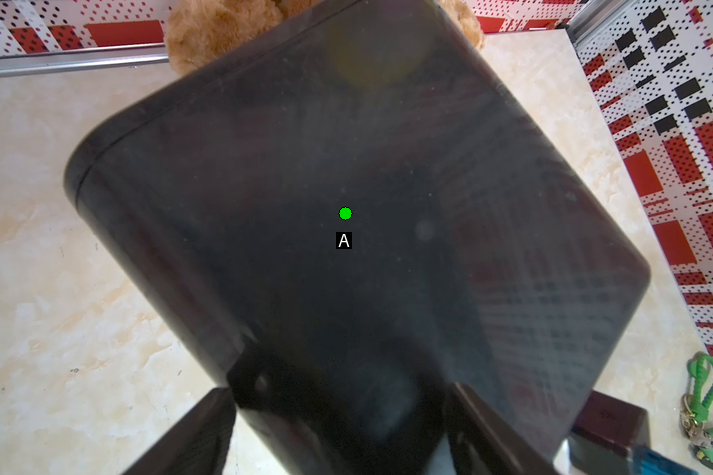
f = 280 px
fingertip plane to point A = 4 cm
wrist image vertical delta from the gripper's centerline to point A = 5 cm up
